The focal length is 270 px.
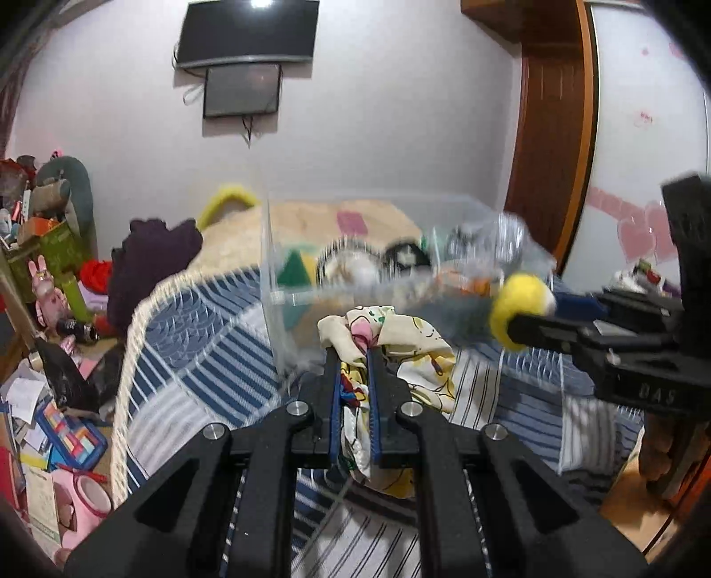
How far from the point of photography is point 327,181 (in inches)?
61.23

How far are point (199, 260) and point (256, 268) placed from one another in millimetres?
402

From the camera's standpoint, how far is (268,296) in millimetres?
145

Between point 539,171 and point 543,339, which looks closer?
point 543,339

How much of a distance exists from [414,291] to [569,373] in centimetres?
19.6

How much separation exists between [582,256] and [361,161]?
1376 mm

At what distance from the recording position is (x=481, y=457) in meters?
0.062

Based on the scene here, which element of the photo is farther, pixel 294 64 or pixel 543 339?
pixel 294 64

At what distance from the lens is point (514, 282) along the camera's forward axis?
145mm

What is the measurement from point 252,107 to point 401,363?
1.472m

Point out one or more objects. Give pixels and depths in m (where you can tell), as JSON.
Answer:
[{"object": "beige furry cushion", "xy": [240, 240], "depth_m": 0.630}, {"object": "cream cartoon-print cloth", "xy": [400, 347], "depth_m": 0.125}, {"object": "ball", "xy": [520, 307], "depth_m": 0.138}, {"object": "dark purple cloth", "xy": [151, 262], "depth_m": 0.548}, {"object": "clear plastic bin", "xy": [285, 249]}]

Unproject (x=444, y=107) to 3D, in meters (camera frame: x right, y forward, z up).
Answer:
(0.619, 1.537, 1.262)

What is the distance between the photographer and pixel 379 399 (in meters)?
0.086

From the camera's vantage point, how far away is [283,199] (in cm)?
26.7

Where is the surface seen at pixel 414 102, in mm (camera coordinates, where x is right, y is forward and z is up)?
(382, 1455, 1206)

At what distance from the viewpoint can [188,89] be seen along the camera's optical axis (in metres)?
0.940

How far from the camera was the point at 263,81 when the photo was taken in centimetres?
104.0
